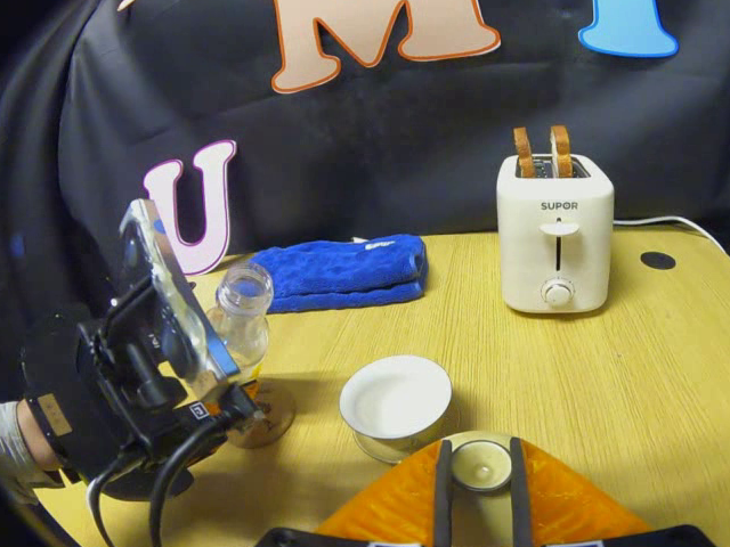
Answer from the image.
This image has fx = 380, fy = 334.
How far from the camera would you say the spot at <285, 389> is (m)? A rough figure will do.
approx. 0.38 m
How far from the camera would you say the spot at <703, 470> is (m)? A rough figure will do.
approx. 0.14 m
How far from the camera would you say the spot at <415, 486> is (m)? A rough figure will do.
approx. 0.10 m
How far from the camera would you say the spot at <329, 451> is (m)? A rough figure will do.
approx. 0.29 m
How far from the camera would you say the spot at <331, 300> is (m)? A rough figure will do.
approx. 0.52 m
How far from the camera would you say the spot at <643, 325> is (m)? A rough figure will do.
approx. 0.31 m
